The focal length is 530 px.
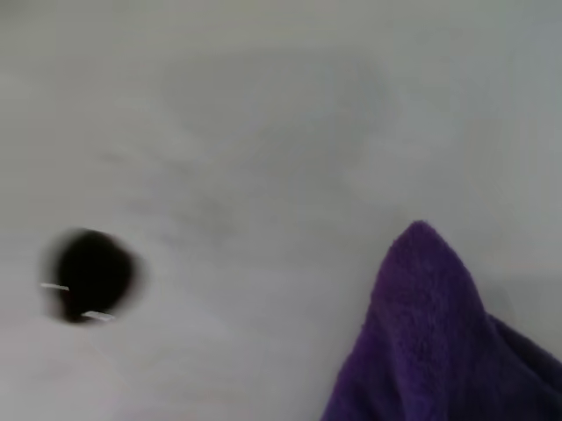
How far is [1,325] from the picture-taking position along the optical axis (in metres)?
0.225

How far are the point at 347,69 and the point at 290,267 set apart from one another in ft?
0.331

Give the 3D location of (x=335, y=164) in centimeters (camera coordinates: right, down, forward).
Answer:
(2.2, -2.1, 23.9)

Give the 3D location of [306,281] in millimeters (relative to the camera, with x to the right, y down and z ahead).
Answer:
(8, 29, 221)

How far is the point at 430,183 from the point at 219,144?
0.096 metres

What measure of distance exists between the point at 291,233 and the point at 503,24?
0.149 meters

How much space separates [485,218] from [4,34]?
9.88 inches

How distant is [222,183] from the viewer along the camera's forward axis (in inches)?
9.38

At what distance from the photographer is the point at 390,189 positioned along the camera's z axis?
0.764 ft

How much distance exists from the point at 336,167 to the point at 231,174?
48mm

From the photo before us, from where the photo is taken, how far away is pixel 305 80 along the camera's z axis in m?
0.254

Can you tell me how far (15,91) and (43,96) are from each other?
0.049 ft

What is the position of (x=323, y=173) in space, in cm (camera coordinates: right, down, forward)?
(1.6, -1.7, 23.7)

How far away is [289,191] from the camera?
0.235m

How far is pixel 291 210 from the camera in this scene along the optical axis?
232mm

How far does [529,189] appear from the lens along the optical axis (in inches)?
9.07

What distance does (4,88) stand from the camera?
0.262 meters

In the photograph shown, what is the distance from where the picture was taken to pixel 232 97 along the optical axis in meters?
0.254
